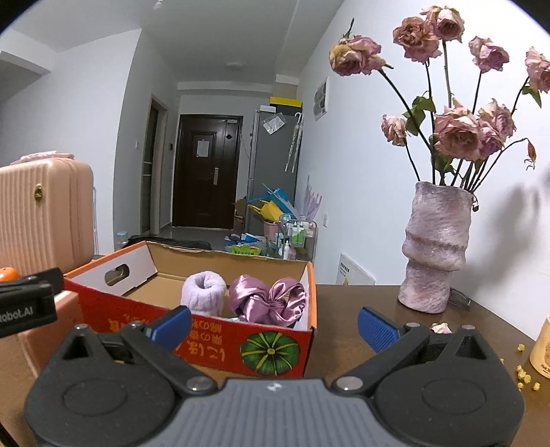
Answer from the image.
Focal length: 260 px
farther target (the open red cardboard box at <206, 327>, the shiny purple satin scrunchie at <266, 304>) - the shiny purple satin scrunchie
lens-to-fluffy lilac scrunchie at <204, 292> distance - 32.2cm
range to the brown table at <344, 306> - 44.3cm
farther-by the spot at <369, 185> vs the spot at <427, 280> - 76.0cm
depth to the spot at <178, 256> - 47.1cm
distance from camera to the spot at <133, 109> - 230.8cm
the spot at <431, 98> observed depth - 26.4cm
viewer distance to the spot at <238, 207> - 442.5cm
